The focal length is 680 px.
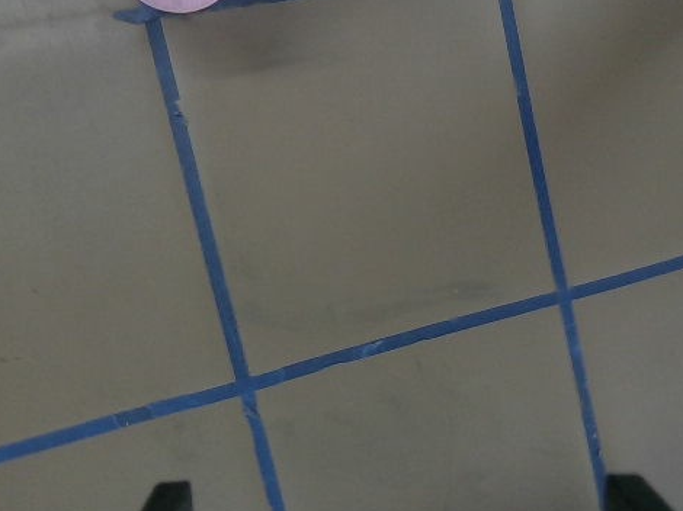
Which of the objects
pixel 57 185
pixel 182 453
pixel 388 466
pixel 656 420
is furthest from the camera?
pixel 656 420

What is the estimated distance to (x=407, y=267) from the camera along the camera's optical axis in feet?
1.546

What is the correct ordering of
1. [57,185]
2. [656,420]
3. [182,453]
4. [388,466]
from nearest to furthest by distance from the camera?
1. [57,185]
2. [182,453]
3. [388,466]
4. [656,420]

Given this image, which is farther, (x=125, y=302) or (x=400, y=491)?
(x=400, y=491)

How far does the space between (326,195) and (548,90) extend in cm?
17.9

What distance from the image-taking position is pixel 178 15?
0.427 meters

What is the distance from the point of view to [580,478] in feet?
1.677

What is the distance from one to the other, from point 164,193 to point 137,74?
0.250 feet

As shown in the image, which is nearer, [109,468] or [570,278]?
[109,468]

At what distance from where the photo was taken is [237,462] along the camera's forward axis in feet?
1.496

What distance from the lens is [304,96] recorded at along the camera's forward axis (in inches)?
17.63

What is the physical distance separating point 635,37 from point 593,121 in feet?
0.231

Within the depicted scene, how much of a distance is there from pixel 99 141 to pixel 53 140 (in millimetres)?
27

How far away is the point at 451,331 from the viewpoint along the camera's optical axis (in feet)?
1.580

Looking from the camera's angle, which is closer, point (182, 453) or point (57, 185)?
point (57, 185)

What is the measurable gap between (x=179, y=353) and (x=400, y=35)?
25.9cm

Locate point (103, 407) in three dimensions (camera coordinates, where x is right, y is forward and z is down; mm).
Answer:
(-152, 435, 97)

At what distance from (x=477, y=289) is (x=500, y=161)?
93 mm

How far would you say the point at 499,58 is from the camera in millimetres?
474

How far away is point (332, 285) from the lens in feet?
1.512

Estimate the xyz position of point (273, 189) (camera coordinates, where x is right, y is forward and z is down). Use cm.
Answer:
(-4.5, 44.8, -4.4)

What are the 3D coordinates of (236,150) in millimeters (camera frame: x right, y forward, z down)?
(-69, 441, -69)

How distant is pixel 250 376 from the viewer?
0.454 metres
